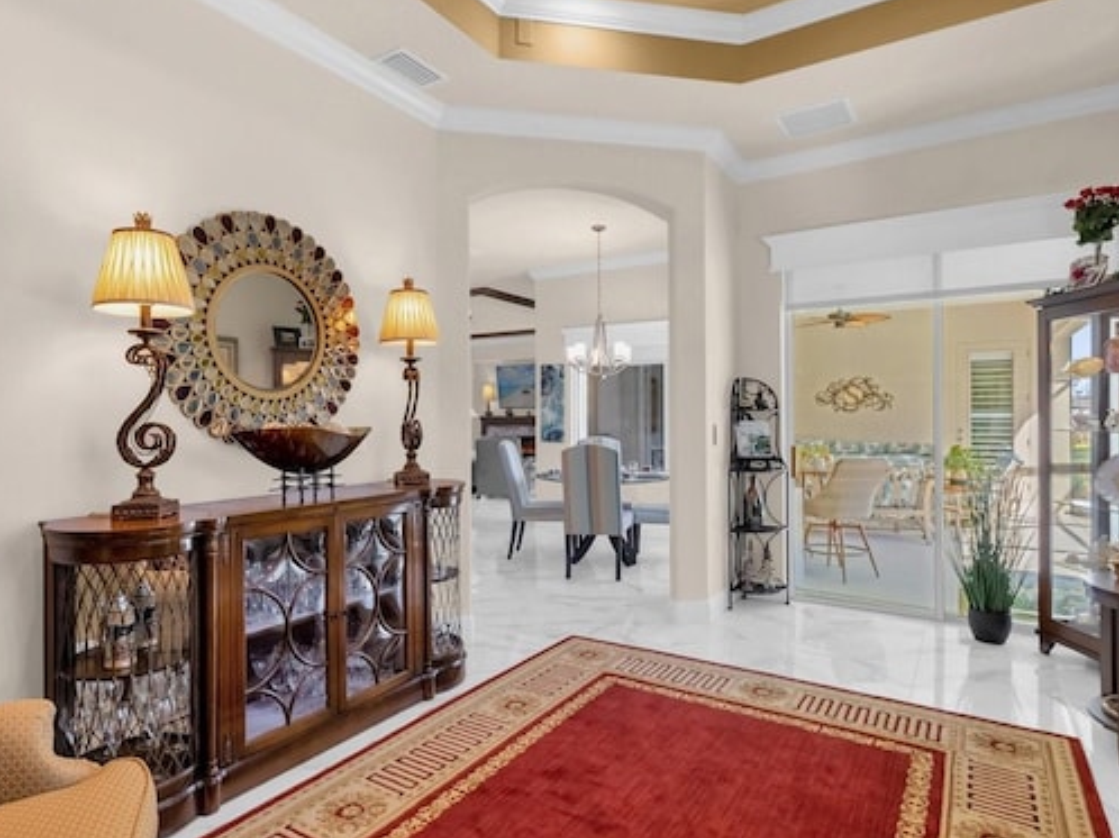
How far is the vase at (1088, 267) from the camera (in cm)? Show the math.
Endpoints: (1090, 246), (1090, 284)
Physical size ≈ 18.4 cm
Size in pixels = 284 - 246 = 38 px
Focal length ≈ 710 px
Distance = focal length * physical size / size in pixels = 710 * 18.4 / 38 = 343.8 cm
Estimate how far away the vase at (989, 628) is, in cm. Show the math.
Endpoints: (968, 624), (1012, 624)
Physical size ≈ 23.9 cm
Size in pixels = 1012 - 968 = 44 px
Distance = focal length * physical size / size in pixels = 710 * 23.9 / 44 = 385.7 cm
